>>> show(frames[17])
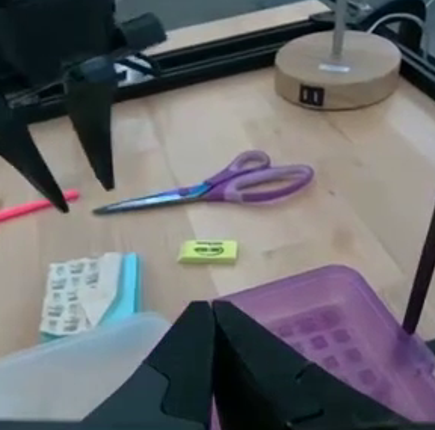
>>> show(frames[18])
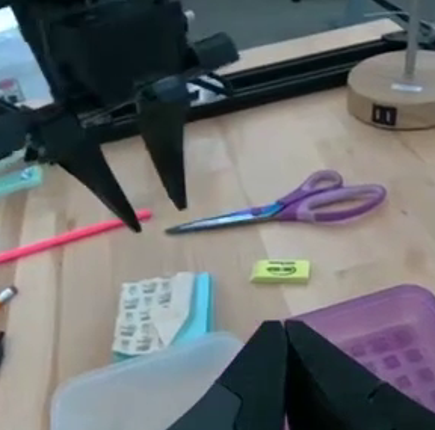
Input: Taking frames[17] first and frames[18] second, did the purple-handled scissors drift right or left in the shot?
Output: right
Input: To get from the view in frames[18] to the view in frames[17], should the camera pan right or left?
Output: right
